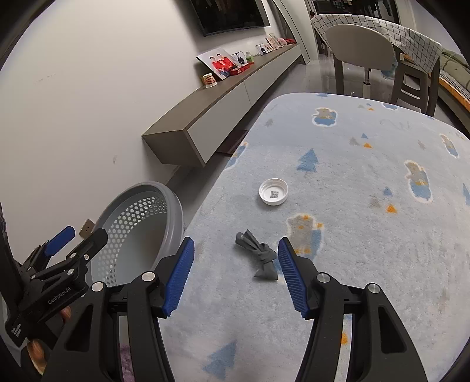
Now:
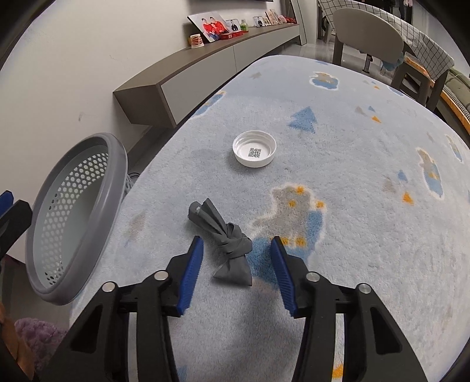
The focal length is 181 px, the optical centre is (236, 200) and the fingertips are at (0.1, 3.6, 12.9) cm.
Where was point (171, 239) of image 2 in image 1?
[224, 257]
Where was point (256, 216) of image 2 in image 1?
[278, 237]
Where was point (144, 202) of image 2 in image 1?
[202, 234]
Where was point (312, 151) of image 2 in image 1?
[314, 187]
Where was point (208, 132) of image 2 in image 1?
[240, 180]
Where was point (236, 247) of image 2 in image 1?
[267, 256]
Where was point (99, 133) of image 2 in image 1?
[150, 182]
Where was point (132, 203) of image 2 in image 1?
[193, 236]
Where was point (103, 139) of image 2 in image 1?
[155, 187]
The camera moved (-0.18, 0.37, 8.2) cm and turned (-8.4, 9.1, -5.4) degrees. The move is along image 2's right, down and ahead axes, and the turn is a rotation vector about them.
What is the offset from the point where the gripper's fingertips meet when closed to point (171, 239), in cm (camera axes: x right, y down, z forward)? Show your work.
Same point in image 1: (224, 257)
Lens distortion: too large to triangulate
Depth by eye ≈ 13.6 cm
Right of the camera ≈ -5.2 cm
Down from the camera ≈ 3.1 cm
Offset = (right, down, depth) − fingertips = (-5.2, 3.1, 13.6) − (0.1, 3.6, 12.9) = (-5.3, -0.5, 0.7) cm
Between the fingers? no
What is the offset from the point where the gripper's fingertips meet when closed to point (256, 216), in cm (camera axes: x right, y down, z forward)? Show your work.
Same point in image 1: (278, 237)
Lens distortion: too large to triangulate
Depth by eye ≈ 13.8 cm
Right of the camera = (x − centre x) × depth ÷ focal length = (256 − 236) × 13.8 ÷ 181 = 1.5 cm
Down from the camera = (y − centre y) × depth ÷ focal length = (216 − 200) × 13.8 ÷ 181 = 1.2 cm
Offset = (right, down, depth) − fingertips = (1.5, 1.2, 13.8) − (0.1, 3.6, 12.9) = (1.4, -2.4, 0.9) cm
Between the fingers? no
